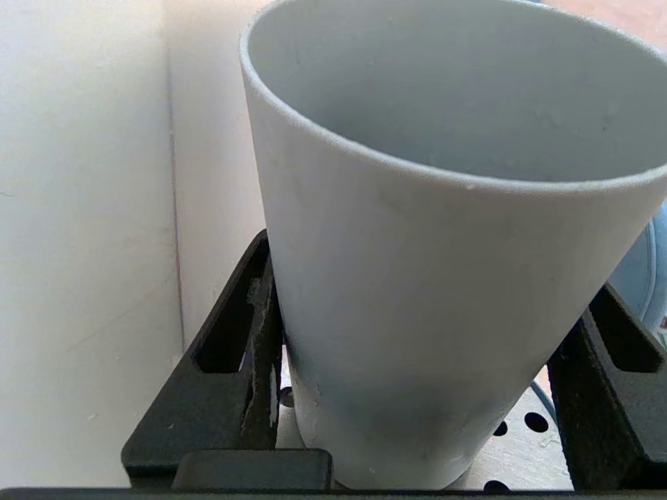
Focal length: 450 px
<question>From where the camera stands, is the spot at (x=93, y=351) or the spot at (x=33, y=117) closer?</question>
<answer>The spot at (x=33, y=117).</answer>
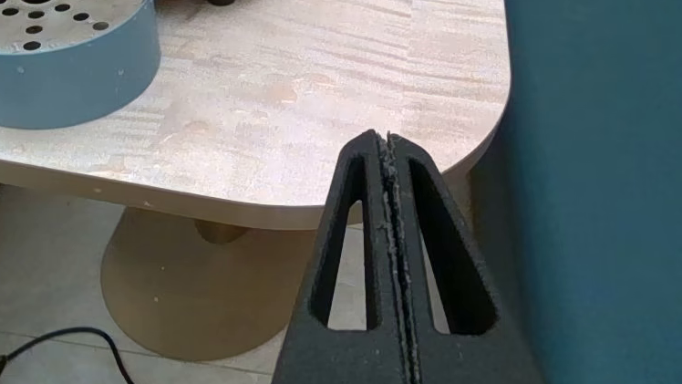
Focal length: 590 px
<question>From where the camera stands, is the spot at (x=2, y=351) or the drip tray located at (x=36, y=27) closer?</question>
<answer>The drip tray located at (x=36, y=27).</answer>
